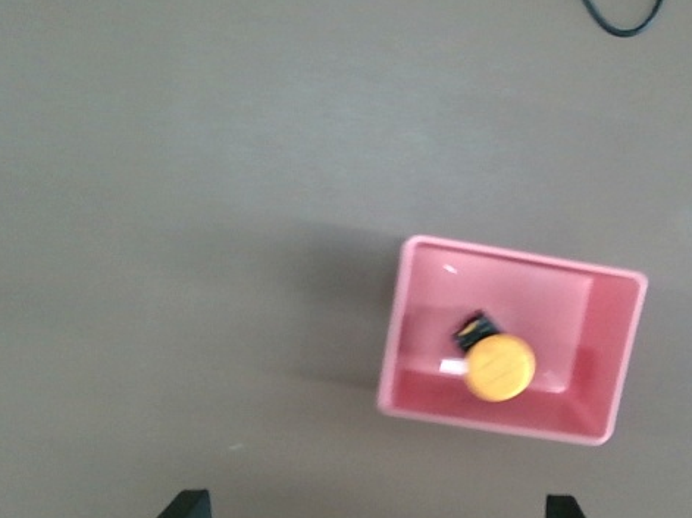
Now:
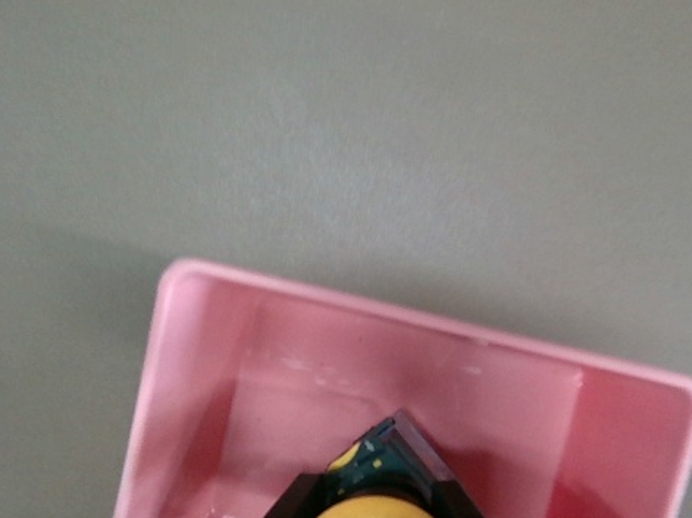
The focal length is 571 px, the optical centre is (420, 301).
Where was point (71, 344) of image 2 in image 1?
[320, 281]
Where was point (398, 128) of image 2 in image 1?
[486, 154]
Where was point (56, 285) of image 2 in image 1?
[311, 251]
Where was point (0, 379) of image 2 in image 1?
[285, 302]
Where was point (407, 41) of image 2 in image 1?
[488, 106]
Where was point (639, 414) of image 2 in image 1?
[618, 294]
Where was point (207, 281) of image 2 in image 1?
[419, 243]
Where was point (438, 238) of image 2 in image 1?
[510, 211]
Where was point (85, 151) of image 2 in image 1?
[322, 179]
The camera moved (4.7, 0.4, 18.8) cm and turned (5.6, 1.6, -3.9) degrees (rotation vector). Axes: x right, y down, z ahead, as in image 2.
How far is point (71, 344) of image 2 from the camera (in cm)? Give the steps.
Match in image 1: (320, 281)
Lens distortion: small
Corrected for the turn = (320, 281) rotated by (-5.6, -1.6, 3.9) degrees = (303, 330)
Parallax in x = 303 - 71 = 232 px
Pixels from centre = 303 - 420 = -117 px
Depth = (focal length * move right - pixels from centre * move ahead) / parallax = (571 * 4.7 - (-117) * 18.8) / 232 = (2683.7 - (-2199.6)) / 232 = 4883.3 / 232 = 21.0 cm
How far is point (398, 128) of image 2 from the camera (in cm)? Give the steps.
Match in image 1: (486, 154)
Lens distortion: small
Corrected for the turn = (486, 154) rotated by (-5.6, -1.6, 3.9) degrees = (476, 217)
Parallax in y = 217 - 128 = 89 px
Pixels from centre = 217 - 301 = -84 px
Depth = (focal length * move down - pixels from centre * move ahead) / parallax = (571 * 0.4 - (-84) * 18.8) / 89 = (228.4 - (-1579.2)) / 89 = 1807.6 / 89 = 20.3 cm
